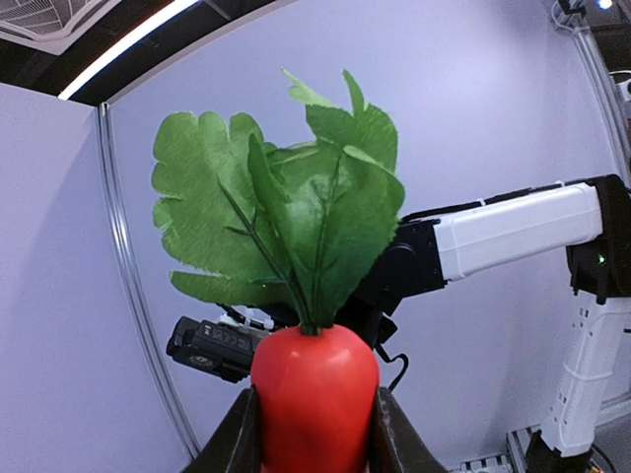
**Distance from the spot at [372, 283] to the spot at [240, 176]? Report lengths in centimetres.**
Best guess: 17.5 centimetres.

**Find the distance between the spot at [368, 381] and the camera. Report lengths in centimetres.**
8.5 centimetres, roughly.

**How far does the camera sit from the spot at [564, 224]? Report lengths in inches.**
9.7 inches.

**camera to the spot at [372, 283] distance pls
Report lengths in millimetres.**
I'd say 257 millimetres.

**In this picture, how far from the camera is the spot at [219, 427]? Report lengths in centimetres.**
I'd estimate 6.9 centimetres.

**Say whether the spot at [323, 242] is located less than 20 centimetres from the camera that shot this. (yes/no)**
Yes.

